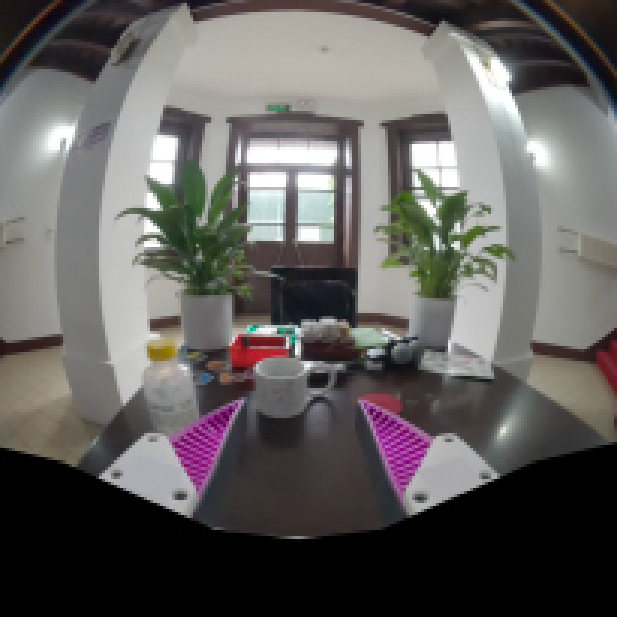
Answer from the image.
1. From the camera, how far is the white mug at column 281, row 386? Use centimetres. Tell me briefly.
40.6 cm, roughly.
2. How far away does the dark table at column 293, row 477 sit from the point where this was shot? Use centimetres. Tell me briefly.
It's roughly 28.8 cm from the lens.
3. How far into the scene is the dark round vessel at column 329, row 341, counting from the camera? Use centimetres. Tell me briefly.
It's about 71.4 cm away.
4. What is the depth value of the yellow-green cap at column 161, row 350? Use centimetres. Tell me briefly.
The camera is 27.0 cm from the yellow-green cap at column 161, row 350.
